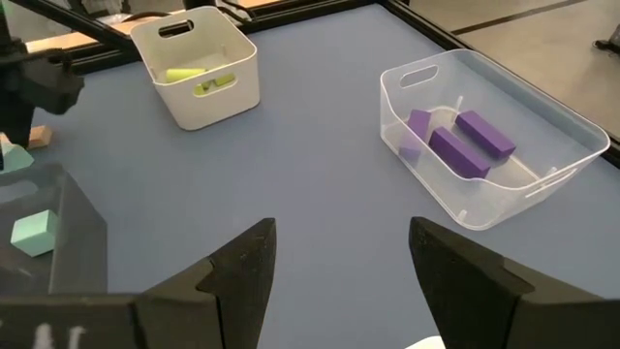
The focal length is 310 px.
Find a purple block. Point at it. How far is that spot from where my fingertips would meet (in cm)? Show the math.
Where the fingertips would meet: pixel (341, 229), depth ≈ 10.9 cm
Purple block: pixel (468, 164), depth ≈ 34.1 cm
Forward = object depth − fingertip depth = 34.1 − 10.9 = 23.2 cm
Right of the fingertips ≈ 16.1 cm
Down from the fingertips ≈ -3.2 cm
Straight-line distance = √(forward² + right² + down²) = √(23.2² + 16.1² + (-3.2)²) = 28.4 cm
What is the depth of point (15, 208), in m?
0.30
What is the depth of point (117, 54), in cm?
53.9
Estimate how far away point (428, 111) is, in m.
0.43
